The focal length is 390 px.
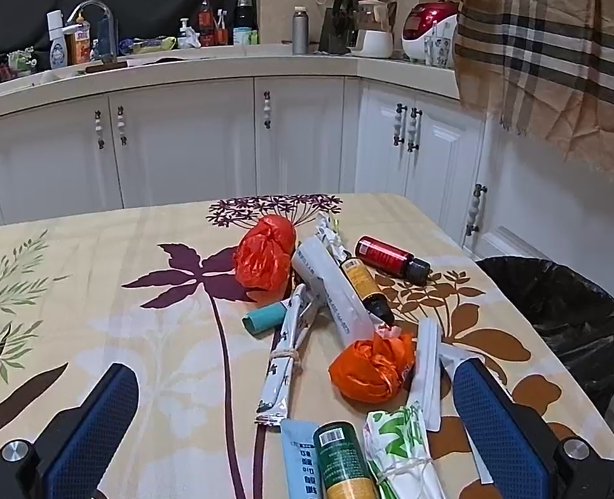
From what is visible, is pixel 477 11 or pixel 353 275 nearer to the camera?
pixel 353 275

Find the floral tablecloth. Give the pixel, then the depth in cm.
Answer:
[33,342], 25.0 cm

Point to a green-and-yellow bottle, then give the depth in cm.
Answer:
(347, 477), 16.4 cm

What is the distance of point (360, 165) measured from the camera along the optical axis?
4.248 feet

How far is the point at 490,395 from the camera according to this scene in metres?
0.09

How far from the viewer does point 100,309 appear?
0.970ft

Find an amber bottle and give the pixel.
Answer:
(363, 287)

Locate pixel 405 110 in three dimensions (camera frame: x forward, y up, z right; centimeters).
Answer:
(96.5, 36.8, 26.3)

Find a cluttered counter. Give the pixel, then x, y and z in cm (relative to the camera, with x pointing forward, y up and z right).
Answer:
(137, 74), at (93.3, 49.1, -46.6)

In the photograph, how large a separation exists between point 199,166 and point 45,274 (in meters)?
0.86

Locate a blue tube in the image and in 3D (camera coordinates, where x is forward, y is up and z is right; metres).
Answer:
[304, 486], at (0.165, -0.115, 0.000)

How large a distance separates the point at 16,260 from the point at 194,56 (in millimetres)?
1338

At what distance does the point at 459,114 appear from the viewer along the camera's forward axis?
78.2 cm

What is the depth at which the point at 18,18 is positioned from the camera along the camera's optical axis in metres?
1.11

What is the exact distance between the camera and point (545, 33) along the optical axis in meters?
0.46

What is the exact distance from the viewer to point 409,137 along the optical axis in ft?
3.10

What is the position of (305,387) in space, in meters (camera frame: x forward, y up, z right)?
(0.239, -0.088, -0.001)

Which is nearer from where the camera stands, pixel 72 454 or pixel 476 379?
pixel 72 454

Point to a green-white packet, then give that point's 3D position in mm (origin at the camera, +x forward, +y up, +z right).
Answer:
(406, 473), at (163, -108, 49)

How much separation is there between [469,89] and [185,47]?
1266mm

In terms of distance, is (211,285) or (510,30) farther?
(510,30)

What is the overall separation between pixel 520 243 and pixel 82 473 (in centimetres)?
76.8

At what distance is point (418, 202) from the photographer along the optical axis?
99.5 cm
